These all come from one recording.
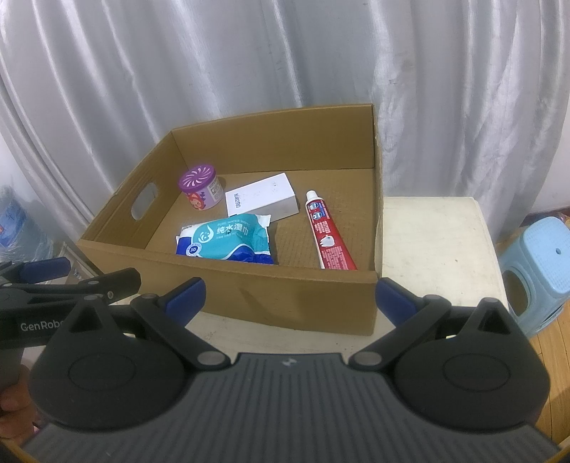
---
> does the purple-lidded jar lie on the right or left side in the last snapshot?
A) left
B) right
A
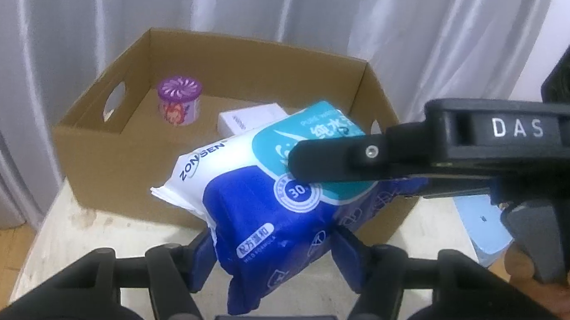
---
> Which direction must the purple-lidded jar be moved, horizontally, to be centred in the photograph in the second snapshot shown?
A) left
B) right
B
